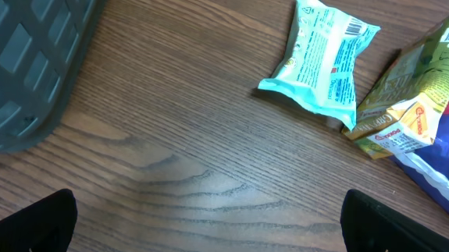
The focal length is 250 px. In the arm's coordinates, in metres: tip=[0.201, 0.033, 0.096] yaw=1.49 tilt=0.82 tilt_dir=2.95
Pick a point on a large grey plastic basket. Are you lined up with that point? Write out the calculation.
Large grey plastic basket: pixel (26, 13)
Going straight down, the gripper lands at: (187, 206)
Gap right in the picture ≈ -0.086 m
Gap up in the picture ≈ 0.085 m
Picture right, in the arm's axes = (cos(yaw), sin(yaw)) = (cos(1.49), sin(1.49)) = (0.081, 0.997)
Picture up, in the arm's axes = (-sin(yaw), cos(yaw)) = (-0.997, 0.081)
Move = gap right · picture right + gap up · picture up = -0.086 · (0.081, 0.997) + 0.085 · (-0.997, 0.081) = (-0.092, -0.079) m
Goal = tip + move = (0.201, 0.033) + (-0.092, -0.079) = (0.109, -0.046) m
Length of the move = √((-0.092)² + (-0.079)²) = 0.121 m
Lined up (within 0.02 m)? 0.121 ≥ 0.02, so no
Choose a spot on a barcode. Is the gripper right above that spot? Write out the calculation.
Barcode: pixel (355, 24)
Going straight down, the gripper lands at: (187, 206)
Gap right in the picture ≈ 0.153 m
Gap up in the picture ≈ 0.165 m
Picture right, in the arm's axes = (cos(yaw), sin(yaw)) = (cos(1.49), sin(1.49)) = (0.081, 0.997)
Picture up, in the arm's axes = (-sin(yaw), cos(yaw)) = (-0.997, 0.081)
Move = gap right · picture right + gap up · picture up = 0.153 · (0.081, 0.997) + 0.165 · (-0.997, 0.081) = (-0.152, 0.166) m
Goal = tip + move = (0.201, 0.033) + (-0.152, 0.166) = (0.049, 0.199) m
Length of the move = √((-0.152)² + 0.166²) = 0.225 m
Lined up (within 0.02 m)? 0.225 ≥ 0.02, so no
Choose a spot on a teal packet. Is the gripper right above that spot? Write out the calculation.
Teal packet: pixel (331, 36)
Going straight down, the gripper lands at: (187, 206)
Gap right in the picture ≈ 0.127 m
Gap up in the picture ≈ 0.150 m
Picture right, in the arm's axes = (cos(yaw), sin(yaw)) = (cos(1.49), sin(1.49)) = (0.081, 0.997)
Picture up, in the arm's axes = (-sin(yaw), cos(yaw)) = (-0.997, 0.081)
Move = gap right · picture right + gap up · picture up = 0.127 · (0.081, 0.997) + 0.150 · (-0.997, 0.081) = (-0.139, 0.139) m
Goal = tip + move = (0.201, 0.033) + (-0.139, 0.139) = (0.062, 0.172) m
Length of the move = √((-0.139)² + 0.139²) = 0.197 m
Lined up (within 0.02 m)? 0.197 ≥ 0.02, so no
